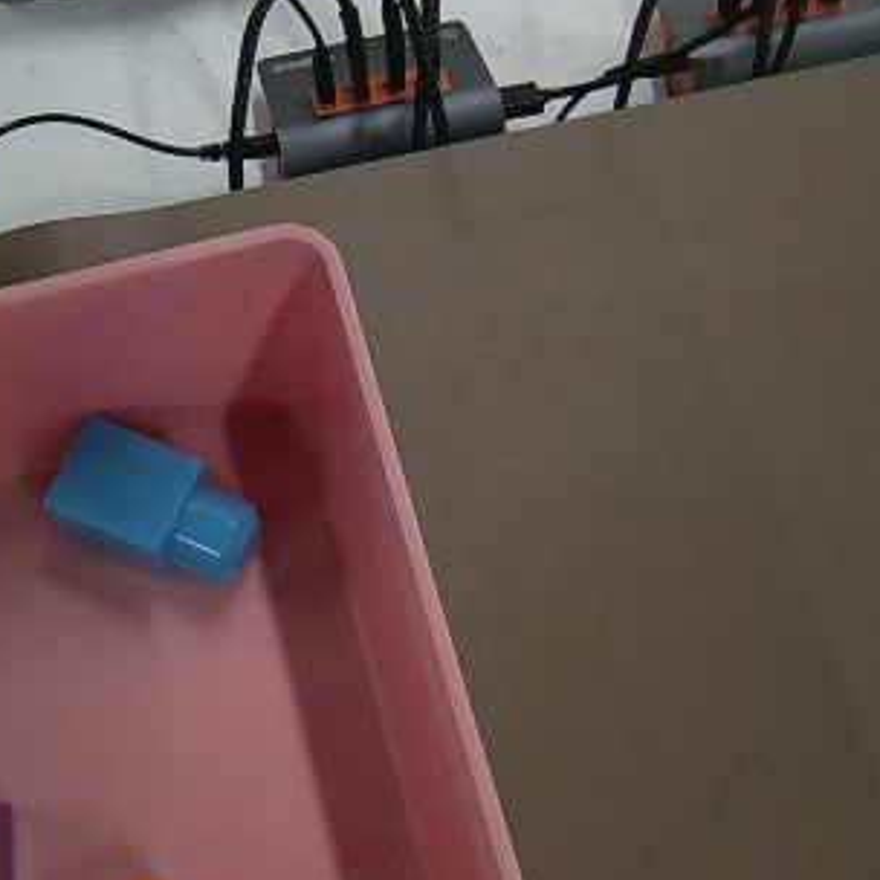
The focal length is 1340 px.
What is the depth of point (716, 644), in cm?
40.4
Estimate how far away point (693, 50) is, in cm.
55.1
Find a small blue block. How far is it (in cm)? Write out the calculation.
Pixel: (131, 496)
Endpoints: (63, 466), (250, 549)
Span in pixels = sqrt((250 - 63)^2 + (549 - 466)^2) = 205 px
Real span: about 6.0 cm
Depth = focal length * real span / span in pixels = 1340 * 6.0 / 205 = 39.2 cm
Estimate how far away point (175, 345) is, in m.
0.373
